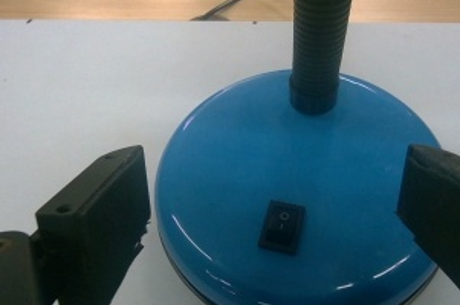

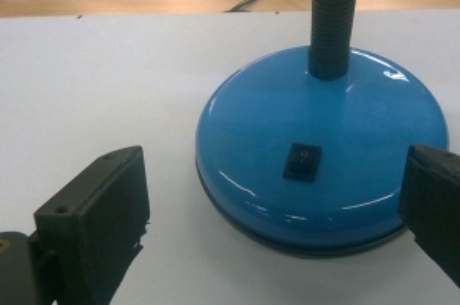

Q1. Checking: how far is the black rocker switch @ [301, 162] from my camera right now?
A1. 16.4 cm.

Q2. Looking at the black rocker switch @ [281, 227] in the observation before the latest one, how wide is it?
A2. 1.5 cm.

